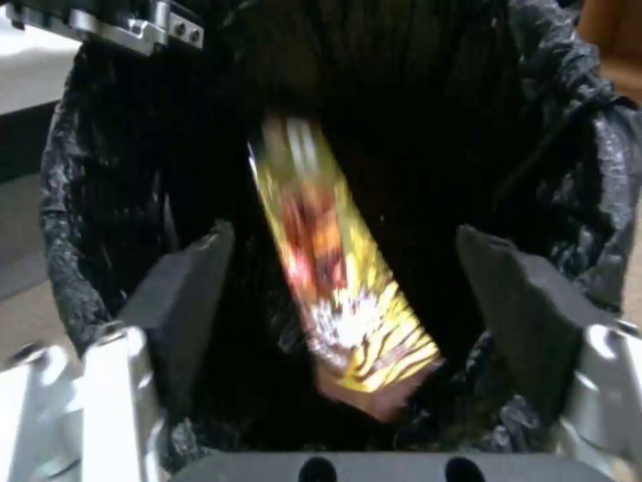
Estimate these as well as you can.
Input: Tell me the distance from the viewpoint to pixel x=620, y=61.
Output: 106.9 cm
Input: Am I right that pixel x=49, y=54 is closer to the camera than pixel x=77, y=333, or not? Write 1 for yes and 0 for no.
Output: 0
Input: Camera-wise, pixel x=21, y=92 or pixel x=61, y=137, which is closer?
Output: pixel x=61, y=137
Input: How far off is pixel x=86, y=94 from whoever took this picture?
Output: 19.3 cm
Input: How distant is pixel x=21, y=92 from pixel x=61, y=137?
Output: 33.7 cm
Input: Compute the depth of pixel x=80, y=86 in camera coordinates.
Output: 19.0 cm
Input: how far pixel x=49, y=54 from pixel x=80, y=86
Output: 28.3 cm
